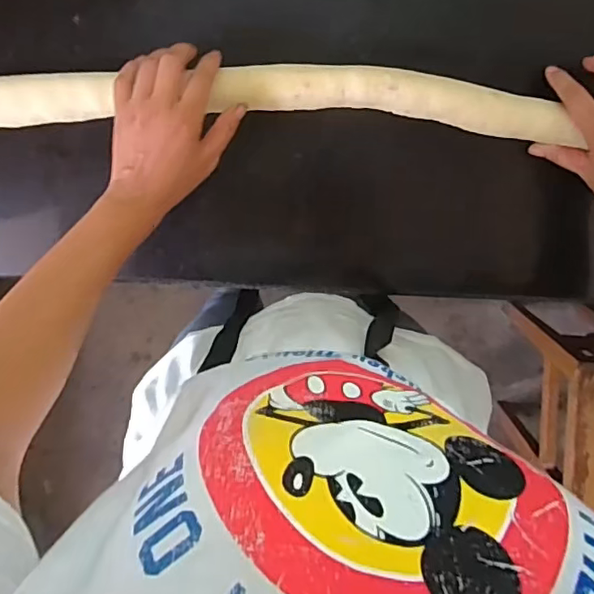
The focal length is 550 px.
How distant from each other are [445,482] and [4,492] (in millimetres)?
266

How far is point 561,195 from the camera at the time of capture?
637 millimetres

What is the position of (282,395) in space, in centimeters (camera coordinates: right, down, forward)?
(-0.7, 4.7, 31.5)

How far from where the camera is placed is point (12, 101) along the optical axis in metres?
0.462

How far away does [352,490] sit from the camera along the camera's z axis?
25.8 centimetres

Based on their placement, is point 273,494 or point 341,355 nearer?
point 273,494

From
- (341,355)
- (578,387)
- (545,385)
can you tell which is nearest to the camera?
(341,355)

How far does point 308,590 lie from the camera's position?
0.221 meters

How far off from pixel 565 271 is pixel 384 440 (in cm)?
48.2

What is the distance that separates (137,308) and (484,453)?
1181mm

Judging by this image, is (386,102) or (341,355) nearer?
(341,355)

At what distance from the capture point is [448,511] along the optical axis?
0.253 metres

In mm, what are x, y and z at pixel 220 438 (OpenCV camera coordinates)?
(-34, 58, 272)

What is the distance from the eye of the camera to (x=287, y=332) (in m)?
0.470

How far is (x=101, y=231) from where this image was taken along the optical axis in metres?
0.412

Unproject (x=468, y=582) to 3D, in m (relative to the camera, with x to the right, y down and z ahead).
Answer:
(0.063, 0.098, 0.230)

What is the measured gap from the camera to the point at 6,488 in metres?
0.371

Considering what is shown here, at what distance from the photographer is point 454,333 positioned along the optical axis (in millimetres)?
1389

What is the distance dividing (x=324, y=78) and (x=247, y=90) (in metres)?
0.069

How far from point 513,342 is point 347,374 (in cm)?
112.6

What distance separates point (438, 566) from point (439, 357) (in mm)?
296

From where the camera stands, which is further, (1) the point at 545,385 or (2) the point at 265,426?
(1) the point at 545,385

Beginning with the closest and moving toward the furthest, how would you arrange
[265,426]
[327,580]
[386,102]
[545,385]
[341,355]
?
[327,580] → [265,426] → [341,355] → [386,102] → [545,385]
